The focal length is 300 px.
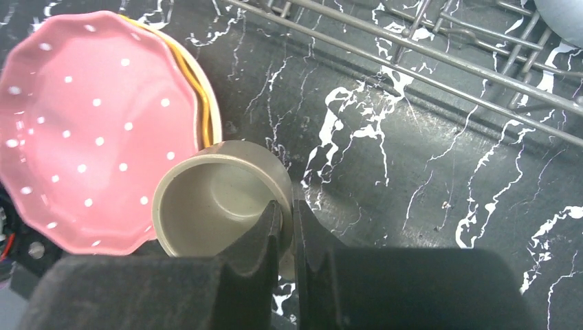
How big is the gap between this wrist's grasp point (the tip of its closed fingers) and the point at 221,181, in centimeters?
3.8

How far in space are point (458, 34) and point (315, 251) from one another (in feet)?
0.732

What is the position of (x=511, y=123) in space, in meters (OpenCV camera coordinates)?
(0.165, -0.034, 0.222)

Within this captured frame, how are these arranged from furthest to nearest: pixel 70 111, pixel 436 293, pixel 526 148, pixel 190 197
pixel 70 111, pixel 526 148, pixel 190 197, pixel 436 293

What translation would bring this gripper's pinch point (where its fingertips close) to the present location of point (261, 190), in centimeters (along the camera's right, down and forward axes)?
(-0.9, -0.5, 1.7)

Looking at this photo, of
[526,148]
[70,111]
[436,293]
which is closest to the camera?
[436,293]

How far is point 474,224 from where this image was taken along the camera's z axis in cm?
23.5

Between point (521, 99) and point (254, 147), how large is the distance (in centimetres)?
20.4

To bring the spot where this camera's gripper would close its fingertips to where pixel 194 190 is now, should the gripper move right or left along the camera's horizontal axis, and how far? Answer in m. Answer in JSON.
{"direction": "left", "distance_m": 0.044}

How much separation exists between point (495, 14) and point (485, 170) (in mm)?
116

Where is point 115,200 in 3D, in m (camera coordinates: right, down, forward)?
(-0.152, 0.028, 0.255)

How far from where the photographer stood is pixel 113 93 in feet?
0.807

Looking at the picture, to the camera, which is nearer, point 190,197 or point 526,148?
point 190,197

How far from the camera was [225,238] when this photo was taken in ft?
0.540

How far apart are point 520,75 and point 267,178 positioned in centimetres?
21.0

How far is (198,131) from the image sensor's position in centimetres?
22.9

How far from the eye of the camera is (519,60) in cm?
21.2

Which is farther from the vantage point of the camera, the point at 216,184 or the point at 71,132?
the point at 71,132

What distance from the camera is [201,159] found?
0.130 m

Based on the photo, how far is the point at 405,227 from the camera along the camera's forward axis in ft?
0.816

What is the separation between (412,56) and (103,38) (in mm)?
249

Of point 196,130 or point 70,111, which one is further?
point 70,111

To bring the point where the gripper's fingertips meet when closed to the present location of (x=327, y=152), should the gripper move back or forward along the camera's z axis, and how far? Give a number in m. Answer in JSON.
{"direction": "forward", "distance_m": 0.108}

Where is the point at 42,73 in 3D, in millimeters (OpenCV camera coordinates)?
(-216, -82, 255)

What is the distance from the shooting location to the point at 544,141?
0.715ft

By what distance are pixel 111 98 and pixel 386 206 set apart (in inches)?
9.74

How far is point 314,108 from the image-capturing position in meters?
0.256
